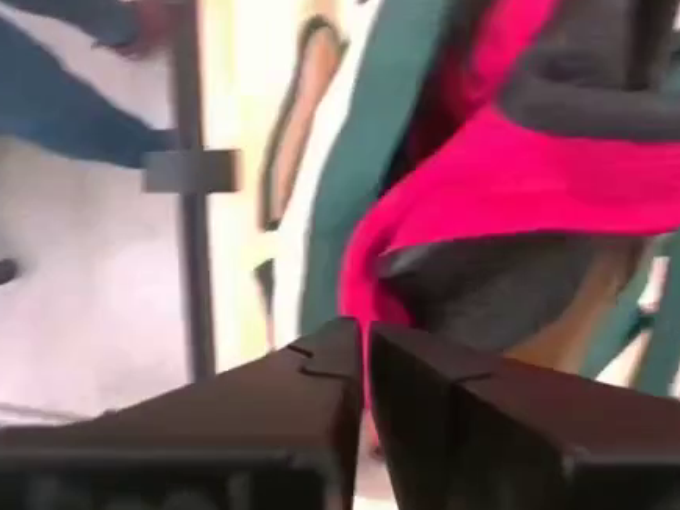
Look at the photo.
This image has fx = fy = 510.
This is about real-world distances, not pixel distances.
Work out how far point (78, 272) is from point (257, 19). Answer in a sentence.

I get 112.7cm.

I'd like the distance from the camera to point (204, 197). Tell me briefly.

Roughly 30.2cm from the viewpoint.

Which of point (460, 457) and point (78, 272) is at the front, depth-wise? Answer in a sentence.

It looks like point (460, 457) is nearer.

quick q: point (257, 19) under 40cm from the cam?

Yep.

